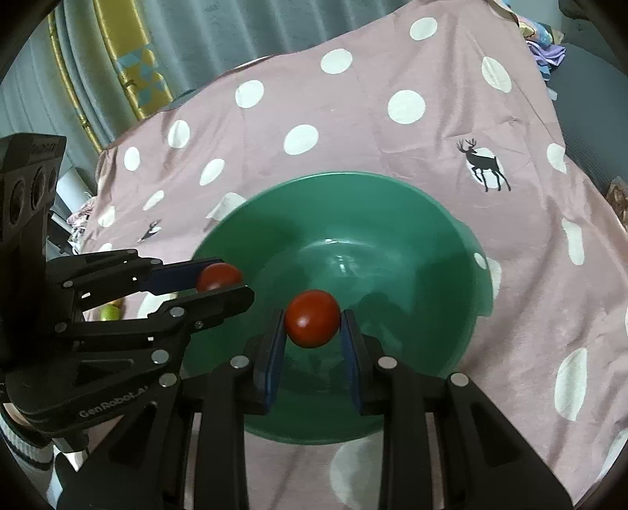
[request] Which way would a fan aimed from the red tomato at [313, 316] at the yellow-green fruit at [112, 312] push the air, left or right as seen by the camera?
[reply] Left.
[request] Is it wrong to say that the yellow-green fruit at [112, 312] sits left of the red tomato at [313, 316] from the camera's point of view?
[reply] No.
